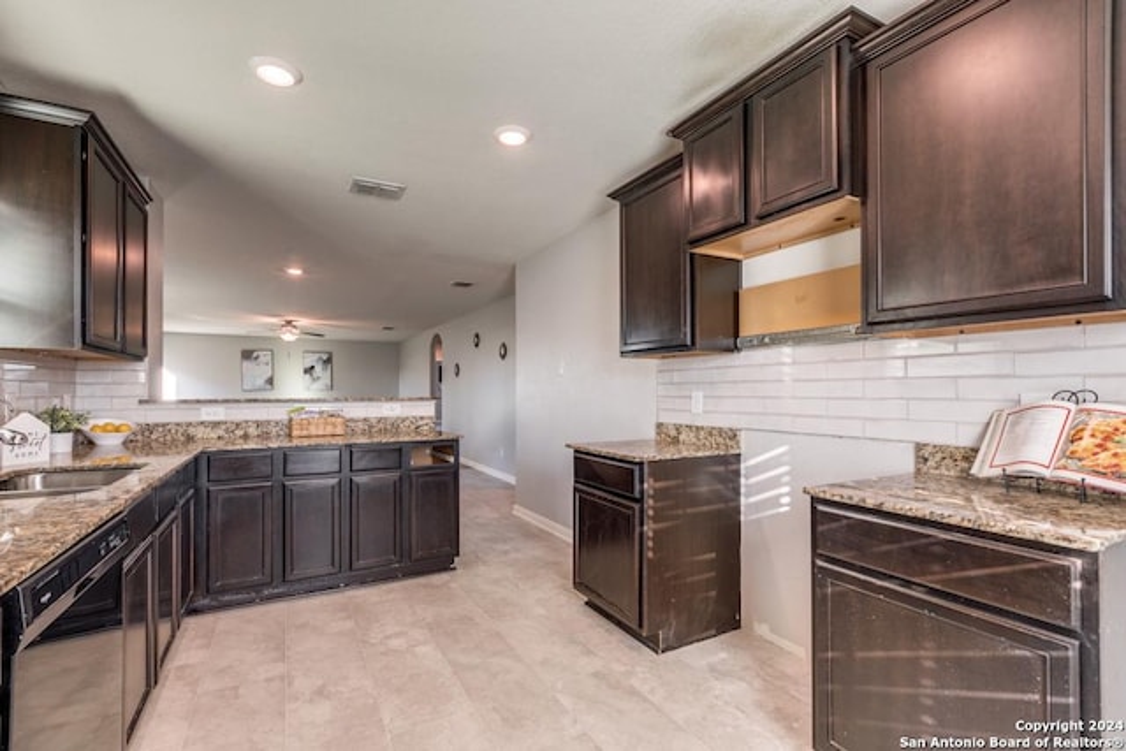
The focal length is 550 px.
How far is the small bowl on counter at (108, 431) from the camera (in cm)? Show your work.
Opposite edges: (82, 429), (133, 429)
Actual size ~ 28.1 cm
Apparent size = 133 - 82 = 51 px
Distance = focal length * actual size / apparent size = 550 * 28.1 / 51 = 303.0 cm
